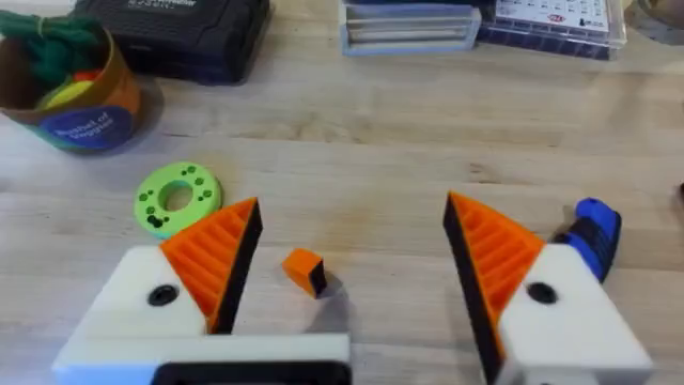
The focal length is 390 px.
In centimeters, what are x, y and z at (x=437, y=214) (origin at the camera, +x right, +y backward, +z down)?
(10.1, -43.3, 3.0)

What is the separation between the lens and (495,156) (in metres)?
0.466

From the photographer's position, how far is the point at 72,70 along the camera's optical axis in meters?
0.439

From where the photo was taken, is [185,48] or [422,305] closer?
[422,305]

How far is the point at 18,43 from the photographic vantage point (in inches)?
17.02

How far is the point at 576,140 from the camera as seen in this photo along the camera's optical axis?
1.561 feet

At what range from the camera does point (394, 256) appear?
0.411m

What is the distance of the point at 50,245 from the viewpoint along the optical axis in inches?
16.45

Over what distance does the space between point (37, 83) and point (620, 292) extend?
676 mm

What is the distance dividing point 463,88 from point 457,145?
9.2 cm

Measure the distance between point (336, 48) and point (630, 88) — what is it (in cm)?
39.4

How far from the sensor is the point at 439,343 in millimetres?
372

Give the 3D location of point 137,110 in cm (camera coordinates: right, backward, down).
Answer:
(-25.4, -47.4, -9.3)

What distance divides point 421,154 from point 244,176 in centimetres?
21.1

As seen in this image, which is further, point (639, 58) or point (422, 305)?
point (639, 58)

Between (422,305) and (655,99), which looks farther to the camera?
(655,99)

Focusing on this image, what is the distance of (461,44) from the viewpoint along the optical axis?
1.762 ft

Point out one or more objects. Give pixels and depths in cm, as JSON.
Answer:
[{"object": "blue screwdriver", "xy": [593, 231], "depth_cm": 38.2}]
